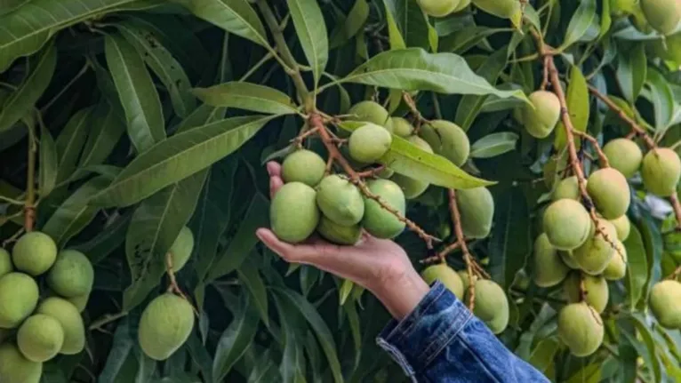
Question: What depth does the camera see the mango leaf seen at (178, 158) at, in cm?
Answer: The depth is 150.5 cm.

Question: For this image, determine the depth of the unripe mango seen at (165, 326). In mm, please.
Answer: Depth: 1594 mm.

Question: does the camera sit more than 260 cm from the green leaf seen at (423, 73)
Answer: no

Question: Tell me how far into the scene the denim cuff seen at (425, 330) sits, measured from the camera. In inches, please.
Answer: Looks like 61.2 in.

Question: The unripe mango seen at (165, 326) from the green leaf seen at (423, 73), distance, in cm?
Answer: Best guess: 42.0 cm.

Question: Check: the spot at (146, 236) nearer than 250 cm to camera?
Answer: yes

